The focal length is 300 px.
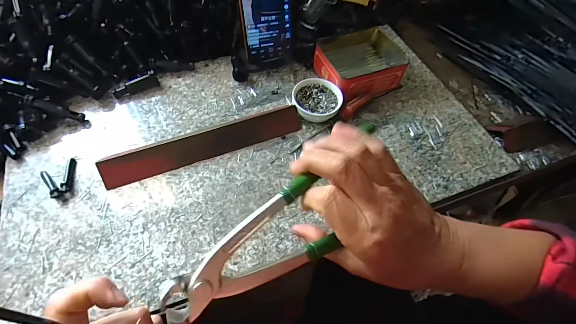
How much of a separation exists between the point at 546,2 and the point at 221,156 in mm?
635

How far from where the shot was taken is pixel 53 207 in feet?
1.16

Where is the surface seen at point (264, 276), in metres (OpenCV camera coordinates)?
(-0.016, 0.081, 0.215)

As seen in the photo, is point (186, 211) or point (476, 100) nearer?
point (186, 211)

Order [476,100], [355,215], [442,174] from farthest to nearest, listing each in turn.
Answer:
[476,100], [442,174], [355,215]

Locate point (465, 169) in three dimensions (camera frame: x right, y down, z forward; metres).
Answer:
(0.246, 0.011, 0.424)

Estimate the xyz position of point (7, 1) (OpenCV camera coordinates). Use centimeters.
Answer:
(-40.0, -23.0, 42.6)

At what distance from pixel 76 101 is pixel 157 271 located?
0.29 m

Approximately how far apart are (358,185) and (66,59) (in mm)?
452

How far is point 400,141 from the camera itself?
44.3cm

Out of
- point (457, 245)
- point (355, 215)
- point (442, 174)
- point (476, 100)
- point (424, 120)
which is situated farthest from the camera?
point (476, 100)

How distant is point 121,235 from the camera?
0.34 meters

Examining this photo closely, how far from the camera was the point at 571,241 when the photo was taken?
0.23 meters

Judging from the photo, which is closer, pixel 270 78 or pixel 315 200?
pixel 315 200

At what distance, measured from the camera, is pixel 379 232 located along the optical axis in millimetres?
197

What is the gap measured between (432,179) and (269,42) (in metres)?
0.31

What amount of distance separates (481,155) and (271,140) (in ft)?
0.99

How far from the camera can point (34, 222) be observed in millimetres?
341

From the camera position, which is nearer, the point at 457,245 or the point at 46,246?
the point at 457,245

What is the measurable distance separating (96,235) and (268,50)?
0.35 meters

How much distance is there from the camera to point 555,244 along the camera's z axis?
0.23 m

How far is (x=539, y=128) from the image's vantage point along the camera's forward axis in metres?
0.50

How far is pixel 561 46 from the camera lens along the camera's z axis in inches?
20.43
